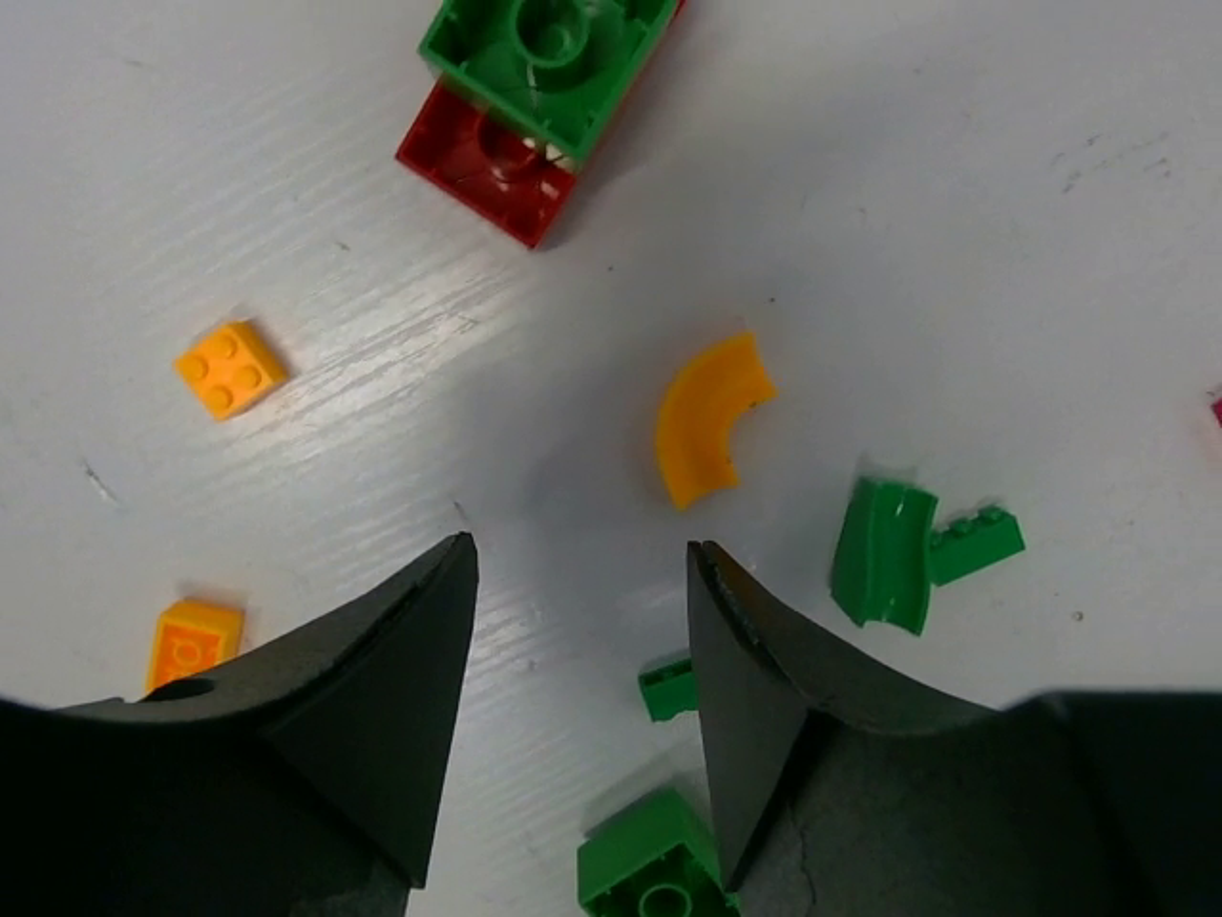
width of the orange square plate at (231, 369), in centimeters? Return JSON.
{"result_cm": 2.0}
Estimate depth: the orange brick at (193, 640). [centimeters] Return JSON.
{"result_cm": 17.5}
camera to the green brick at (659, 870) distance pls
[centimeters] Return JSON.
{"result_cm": 18.4}
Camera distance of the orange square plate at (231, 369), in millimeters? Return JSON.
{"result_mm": 162}
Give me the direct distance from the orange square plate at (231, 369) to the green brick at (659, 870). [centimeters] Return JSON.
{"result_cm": 15.6}
